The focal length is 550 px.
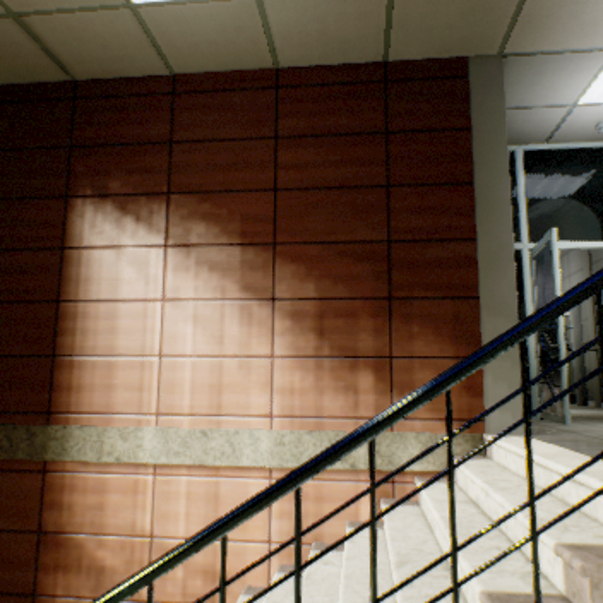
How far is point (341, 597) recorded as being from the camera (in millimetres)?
2873

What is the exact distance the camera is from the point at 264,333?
15.6ft

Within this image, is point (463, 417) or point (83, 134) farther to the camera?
point (83, 134)

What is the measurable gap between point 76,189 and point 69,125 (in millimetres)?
662

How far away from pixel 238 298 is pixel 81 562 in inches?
102

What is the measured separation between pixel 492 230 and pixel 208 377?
273 centimetres

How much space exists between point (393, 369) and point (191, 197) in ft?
7.80

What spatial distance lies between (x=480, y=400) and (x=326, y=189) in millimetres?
2216

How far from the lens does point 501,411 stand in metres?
4.44

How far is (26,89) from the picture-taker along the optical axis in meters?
5.36

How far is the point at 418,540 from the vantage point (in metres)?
3.29

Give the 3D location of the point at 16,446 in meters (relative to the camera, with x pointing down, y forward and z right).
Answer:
(1.27, 4.81, -2.52)

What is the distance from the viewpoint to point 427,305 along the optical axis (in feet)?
15.2

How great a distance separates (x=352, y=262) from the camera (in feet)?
15.6

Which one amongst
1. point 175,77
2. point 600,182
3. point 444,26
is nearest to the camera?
point 444,26

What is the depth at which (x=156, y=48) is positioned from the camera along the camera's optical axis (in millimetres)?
4799

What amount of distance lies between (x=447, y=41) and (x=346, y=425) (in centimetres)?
338

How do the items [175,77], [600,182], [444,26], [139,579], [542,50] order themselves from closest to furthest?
[139,579], [444,26], [542,50], [175,77], [600,182]

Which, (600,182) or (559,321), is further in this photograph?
(600,182)

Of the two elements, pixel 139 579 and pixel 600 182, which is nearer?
pixel 139 579

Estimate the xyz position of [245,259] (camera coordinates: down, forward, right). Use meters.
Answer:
(-0.38, 4.87, -0.50)

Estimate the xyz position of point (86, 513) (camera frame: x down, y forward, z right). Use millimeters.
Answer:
(1802, 4694, -1845)

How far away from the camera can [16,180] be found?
522 cm
